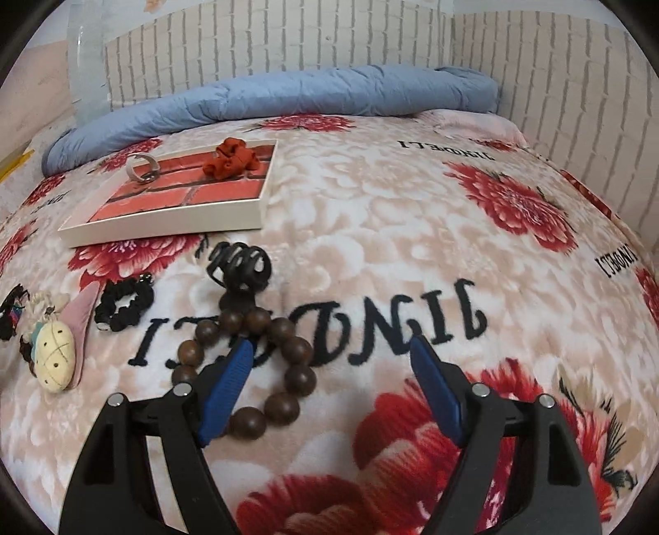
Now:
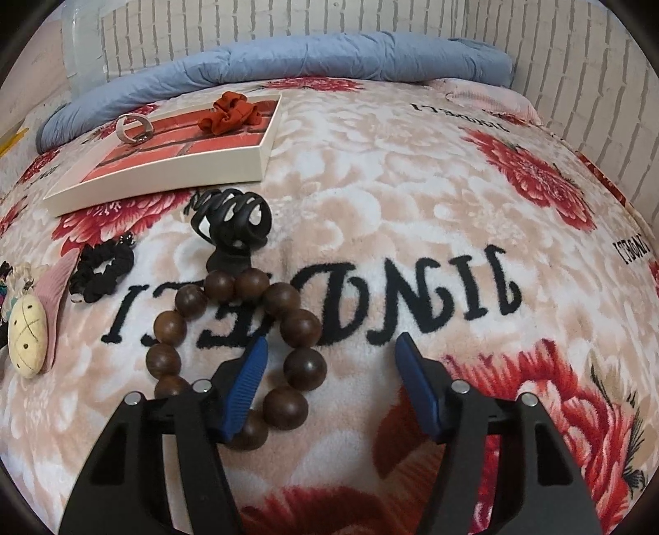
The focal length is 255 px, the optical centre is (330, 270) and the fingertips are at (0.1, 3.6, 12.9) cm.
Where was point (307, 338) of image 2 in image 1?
[301, 358]
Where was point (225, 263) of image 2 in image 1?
[234, 302]
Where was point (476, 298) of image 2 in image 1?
[443, 326]
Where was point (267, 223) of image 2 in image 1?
[268, 271]
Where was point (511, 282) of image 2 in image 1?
[477, 310]
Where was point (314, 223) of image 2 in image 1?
[307, 268]
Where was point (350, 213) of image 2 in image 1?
[337, 259]
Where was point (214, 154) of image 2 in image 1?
[219, 206]
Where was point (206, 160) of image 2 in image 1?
[211, 210]
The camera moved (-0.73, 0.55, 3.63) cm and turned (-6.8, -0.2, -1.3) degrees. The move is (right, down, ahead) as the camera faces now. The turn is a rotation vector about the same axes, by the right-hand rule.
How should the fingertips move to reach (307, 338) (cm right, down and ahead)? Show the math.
Same point in image 1: (301, 358)
Lens distortion: too large to triangulate
Estimated depth ≈ 11.1 cm
Right of the camera = (x - centre x) · depth / focal length = (307 - 330) · 11.1 / 255 = -1.0 cm
Down from the camera = (y - centre y) · depth / focal length = (338 - 270) · 11.1 / 255 = 3.0 cm
From the fingertips = (right, down, depth) - fingertips = (-1.0, 3.0, 11.1) - (0.1, 3.6, 12.9) = (-1.1, -0.6, -1.8) cm
Is that point where the fingertips would close? maybe
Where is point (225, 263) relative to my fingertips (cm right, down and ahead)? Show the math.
Same point in image 1: (234, 302)
Lens distortion: small
Corrected for the turn = (234, 302) rotated by (6.8, 0.2, 1.3) degrees = (235, 269)
Disparity in x = 235 - 225 = 10 px
Pixels from centre = 235 - 330 = -95 px
Depth = (focal length · move right - pixels from centre · move ahead) / disparity = (255 · (-0.73) - (-95) · 3.63) / 10 = (-186.15 - (-344.85)) / 10 = 158.7 / 10 = 15.9 cm
Right of the camera ≈ -7.0 cm
Down from the camera ≈ -0.5 cm
From the fingertips = (right, down, depth) - fingertips = (-7.0, -0.5, 15.9) - (0.1, 3.6, 12.9) = (-7.1, -4.1, 3.0) cm
Is that point where the fingertips would close? no
